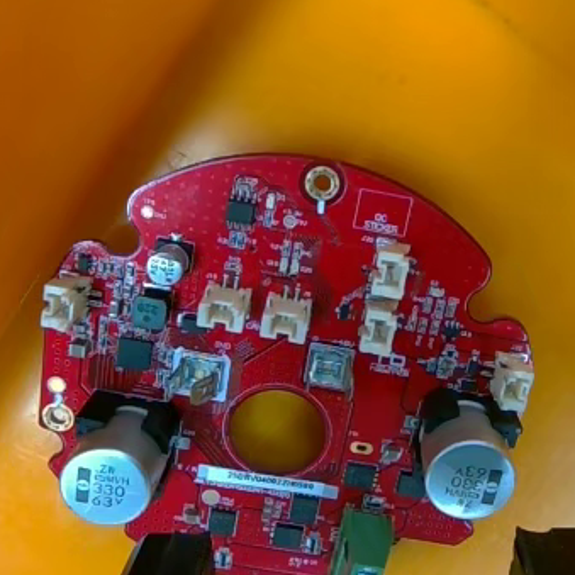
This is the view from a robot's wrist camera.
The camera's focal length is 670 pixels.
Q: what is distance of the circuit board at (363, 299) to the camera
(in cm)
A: approx. 12.1 centimeters
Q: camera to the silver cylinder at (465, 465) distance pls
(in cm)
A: approx. 11.3 centimeters
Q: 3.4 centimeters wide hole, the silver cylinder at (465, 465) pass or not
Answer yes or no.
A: yes
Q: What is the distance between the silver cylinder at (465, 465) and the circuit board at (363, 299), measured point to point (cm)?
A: approx. 3.4 centimeters
